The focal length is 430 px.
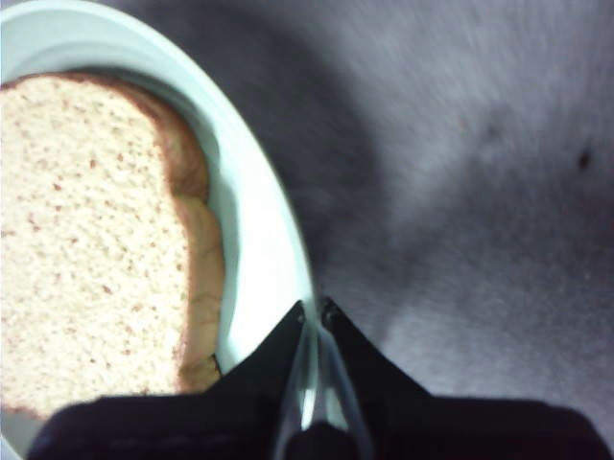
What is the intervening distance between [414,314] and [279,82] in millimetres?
84

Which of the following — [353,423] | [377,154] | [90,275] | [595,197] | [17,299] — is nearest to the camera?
[353,423]

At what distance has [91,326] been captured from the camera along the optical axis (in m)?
0.161

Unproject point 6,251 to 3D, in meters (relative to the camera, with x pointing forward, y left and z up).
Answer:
(0.178, 0.126, -0.009)

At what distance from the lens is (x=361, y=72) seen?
0.128 meters

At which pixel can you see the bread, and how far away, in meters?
(85, 240), 0.157 meters

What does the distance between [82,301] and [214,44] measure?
0.344ft

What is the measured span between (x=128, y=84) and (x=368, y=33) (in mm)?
84

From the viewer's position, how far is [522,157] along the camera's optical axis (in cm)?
11.3

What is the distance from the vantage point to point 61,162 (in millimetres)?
157

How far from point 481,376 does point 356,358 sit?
50mm

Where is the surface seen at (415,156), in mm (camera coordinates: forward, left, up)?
(124, -29, 21)

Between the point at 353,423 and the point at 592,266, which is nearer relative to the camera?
the point at 353,423

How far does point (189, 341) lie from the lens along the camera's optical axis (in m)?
0.147

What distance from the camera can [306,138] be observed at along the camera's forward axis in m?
0.138

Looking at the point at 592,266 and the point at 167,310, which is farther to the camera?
the point at 167,310

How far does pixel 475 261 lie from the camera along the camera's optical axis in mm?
121

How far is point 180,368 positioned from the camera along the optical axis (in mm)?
148
